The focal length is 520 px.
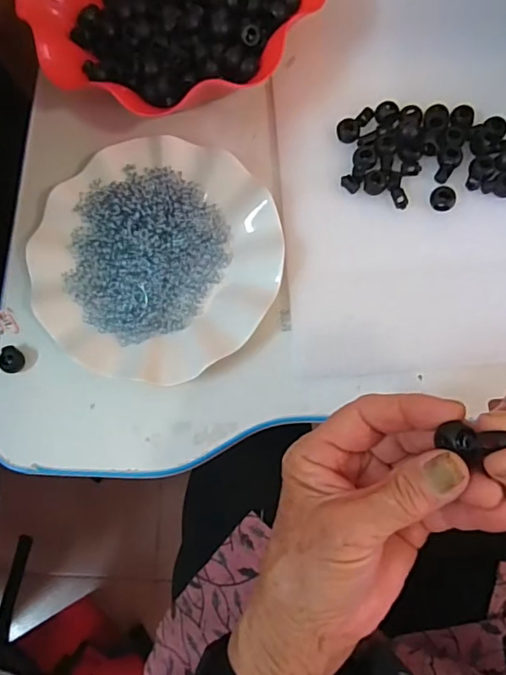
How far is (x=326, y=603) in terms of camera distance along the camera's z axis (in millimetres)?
224

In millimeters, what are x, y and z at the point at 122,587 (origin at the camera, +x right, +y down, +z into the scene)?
(-251, 479, 990)

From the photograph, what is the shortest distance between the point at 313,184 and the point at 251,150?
0.205ft

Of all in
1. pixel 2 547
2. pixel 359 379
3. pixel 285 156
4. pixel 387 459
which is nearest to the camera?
pixel 387 459

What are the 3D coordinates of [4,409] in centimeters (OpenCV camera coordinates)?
(-18.3, 5.3, 38.0)

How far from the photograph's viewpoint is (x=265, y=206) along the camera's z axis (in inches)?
15.07

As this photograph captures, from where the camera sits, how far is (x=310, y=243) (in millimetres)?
381

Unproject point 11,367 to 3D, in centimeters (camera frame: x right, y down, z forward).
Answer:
(-17.9, 2.2, 38.2)

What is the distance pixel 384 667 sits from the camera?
0.27 meters

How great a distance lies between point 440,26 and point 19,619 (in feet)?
3.70

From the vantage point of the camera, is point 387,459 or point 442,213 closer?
point 387,459

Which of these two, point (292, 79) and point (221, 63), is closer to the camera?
point (221, 63)

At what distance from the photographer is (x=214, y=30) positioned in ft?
1.23

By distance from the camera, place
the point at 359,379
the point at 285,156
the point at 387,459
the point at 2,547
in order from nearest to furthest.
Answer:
the point at 387,459 → the point at 359,379 → the point at 285,156 → the point at 2,547

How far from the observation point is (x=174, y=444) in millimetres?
363

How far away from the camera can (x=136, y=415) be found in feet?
1.21

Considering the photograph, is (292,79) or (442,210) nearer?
(442,210)

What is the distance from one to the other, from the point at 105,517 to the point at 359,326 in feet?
2.67

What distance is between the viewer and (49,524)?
39.23 inches

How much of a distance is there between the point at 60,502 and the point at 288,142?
2.803ft

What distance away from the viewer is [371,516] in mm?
220

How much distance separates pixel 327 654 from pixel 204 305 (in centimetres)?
23.2

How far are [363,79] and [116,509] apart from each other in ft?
2.87
